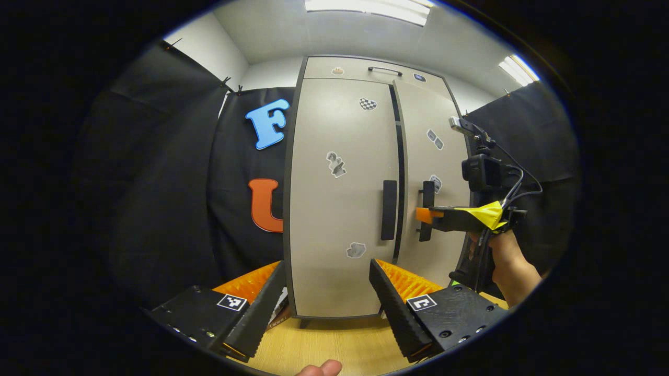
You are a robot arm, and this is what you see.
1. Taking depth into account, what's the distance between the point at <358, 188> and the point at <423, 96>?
It comes to 456 mm.
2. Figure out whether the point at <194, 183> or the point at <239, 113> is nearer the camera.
That's the point at <194, 183>.
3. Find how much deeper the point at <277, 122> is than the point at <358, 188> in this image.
862 mm.
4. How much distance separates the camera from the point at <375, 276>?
Looks like 131 mm.
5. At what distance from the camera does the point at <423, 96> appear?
Roughly 443 mm from the viewpoint.
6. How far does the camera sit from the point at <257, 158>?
The depth is 1267 mm.
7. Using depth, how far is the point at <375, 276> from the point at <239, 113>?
roughly 1833 mm
